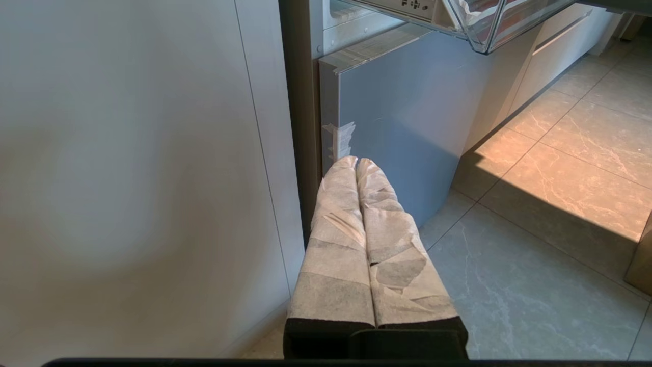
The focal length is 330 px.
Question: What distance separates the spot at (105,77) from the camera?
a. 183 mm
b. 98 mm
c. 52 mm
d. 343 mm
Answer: d. 343 mm

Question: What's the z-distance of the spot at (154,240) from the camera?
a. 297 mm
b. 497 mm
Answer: b. 497 mm

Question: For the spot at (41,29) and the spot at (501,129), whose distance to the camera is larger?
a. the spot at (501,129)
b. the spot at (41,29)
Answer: a. the spot at (501,129)

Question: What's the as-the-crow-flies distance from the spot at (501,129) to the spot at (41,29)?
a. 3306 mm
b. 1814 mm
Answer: b. 1814 mm

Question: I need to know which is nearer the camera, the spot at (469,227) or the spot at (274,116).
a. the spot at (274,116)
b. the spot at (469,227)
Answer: a. the spot at (274,116)

